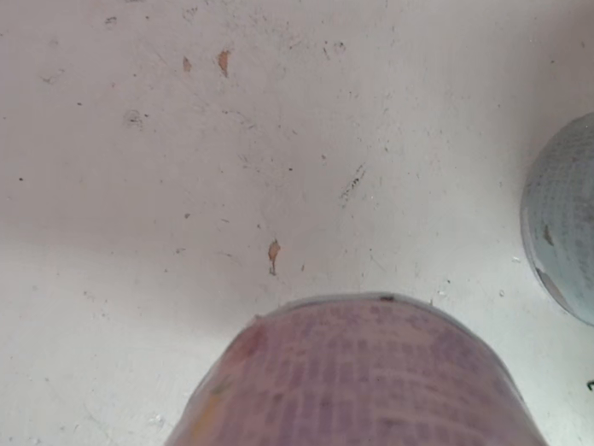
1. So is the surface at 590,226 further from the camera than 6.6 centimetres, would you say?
Yes.
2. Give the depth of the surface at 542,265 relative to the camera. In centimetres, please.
18.7 centimetres.
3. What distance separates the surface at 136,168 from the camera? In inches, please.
7.8 inches.
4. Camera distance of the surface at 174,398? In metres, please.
0.202 metres.
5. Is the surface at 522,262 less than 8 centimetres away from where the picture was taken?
No.
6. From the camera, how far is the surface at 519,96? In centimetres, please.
19.3 centimetres.
